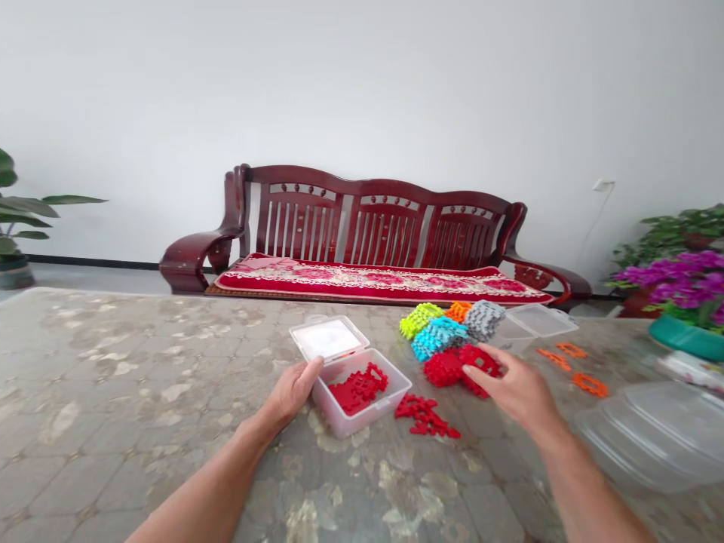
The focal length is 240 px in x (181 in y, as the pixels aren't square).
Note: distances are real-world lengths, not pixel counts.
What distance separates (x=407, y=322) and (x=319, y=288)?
1.644ft

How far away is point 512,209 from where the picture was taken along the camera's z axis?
1.472 m

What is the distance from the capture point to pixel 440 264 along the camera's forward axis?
1.555 metres

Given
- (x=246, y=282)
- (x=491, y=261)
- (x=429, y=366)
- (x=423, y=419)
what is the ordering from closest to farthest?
(x=423, y=419), (x=429, y=366), (x=246, y=282), (x=491, y=261)

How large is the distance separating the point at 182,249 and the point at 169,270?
4.26 inches

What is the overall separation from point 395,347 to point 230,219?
3.878 feet

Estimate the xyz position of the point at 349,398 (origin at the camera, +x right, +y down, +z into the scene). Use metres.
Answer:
(-0.020, 0.264, 0.374)

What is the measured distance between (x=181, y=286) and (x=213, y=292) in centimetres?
11.6

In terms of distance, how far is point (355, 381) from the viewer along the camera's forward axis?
1.368 ft

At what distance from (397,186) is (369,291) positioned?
2.781 ft

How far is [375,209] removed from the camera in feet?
4.519

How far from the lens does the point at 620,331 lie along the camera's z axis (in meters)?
0.823

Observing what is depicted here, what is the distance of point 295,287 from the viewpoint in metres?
0.968

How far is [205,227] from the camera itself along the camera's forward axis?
1.423m

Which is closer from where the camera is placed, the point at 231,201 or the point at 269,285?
the point at 269,285

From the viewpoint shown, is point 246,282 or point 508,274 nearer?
point 246,282

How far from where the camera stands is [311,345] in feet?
1.332

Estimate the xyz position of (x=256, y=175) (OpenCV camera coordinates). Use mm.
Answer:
(-541, -652, 1194)

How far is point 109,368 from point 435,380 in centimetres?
56.6

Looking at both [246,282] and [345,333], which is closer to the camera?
[345,333]

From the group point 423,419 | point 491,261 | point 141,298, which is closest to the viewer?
point 423,419

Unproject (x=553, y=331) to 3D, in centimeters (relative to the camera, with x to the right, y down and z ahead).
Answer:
(44.3, 18.3, 56.3)

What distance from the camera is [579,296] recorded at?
3.853 feet
